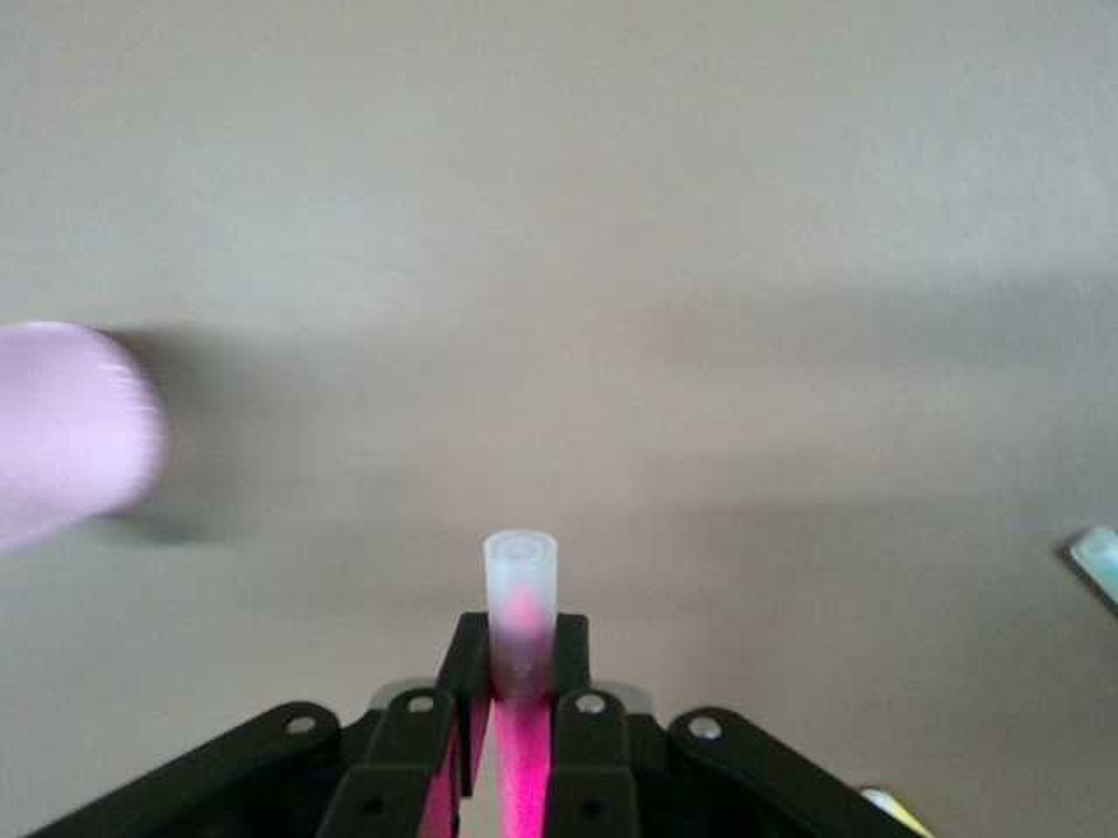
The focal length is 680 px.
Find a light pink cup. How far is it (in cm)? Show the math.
Position in the image: (82, 437)
Edges: (82, 327), (82, 519)
Size in pixels = 519 - 327 = 192 px
Physical size ≈ 7.3 cm
Distance from the camera = focal length · physical size / size in pixels = 680 · 7.3 / 192 = 25.9 cm
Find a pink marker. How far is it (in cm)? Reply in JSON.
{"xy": [521, 557], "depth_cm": 14.1}
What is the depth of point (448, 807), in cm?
10.8
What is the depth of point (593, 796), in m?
0.09
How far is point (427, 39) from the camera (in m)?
0.24
